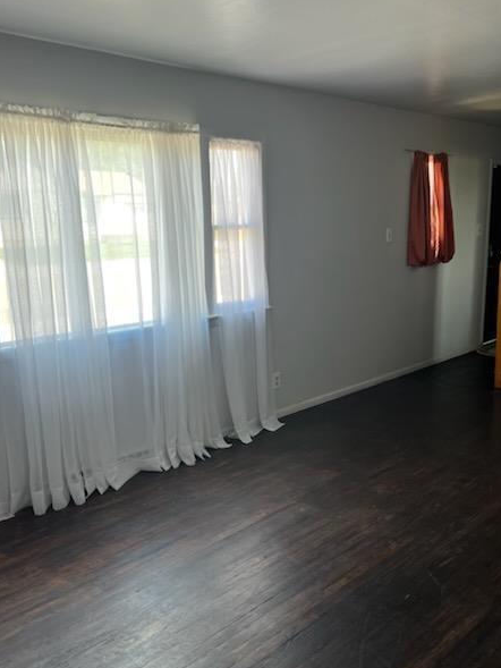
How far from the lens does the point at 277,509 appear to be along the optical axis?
3.55m

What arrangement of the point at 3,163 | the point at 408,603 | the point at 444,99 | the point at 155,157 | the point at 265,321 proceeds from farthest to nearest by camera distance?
the point at 444,99
the point at 265,321
the point at 155,157
the point at 3,163
the point at 408,603

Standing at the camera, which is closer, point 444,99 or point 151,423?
point 151,423

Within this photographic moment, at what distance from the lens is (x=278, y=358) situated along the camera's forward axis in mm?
5223

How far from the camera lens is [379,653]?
231 centimetres

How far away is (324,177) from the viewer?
548 cm

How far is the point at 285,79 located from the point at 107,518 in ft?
10.8

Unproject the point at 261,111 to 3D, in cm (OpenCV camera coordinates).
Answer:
(8, -164, 483)

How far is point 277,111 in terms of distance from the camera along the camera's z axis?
497cm

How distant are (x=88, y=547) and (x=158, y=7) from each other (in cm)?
260

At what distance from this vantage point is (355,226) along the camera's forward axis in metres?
5.88

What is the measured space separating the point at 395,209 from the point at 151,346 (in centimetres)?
327

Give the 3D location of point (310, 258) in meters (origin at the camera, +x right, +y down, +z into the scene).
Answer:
(0.50, -0.63, 5.43)

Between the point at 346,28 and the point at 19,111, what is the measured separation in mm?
1757

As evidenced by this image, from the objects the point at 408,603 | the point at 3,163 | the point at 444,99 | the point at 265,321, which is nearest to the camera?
the point at 408,603

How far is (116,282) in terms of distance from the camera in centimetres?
388

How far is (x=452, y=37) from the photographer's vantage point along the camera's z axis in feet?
12.1

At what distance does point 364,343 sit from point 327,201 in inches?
56.6

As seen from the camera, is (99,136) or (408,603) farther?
(99,136)

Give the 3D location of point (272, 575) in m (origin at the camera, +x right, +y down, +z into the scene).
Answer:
(0.10, 1.10, 2.85)

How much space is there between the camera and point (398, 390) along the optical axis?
6.09 m

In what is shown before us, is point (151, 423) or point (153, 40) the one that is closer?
point (153, 40)

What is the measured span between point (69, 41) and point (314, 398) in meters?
3.41
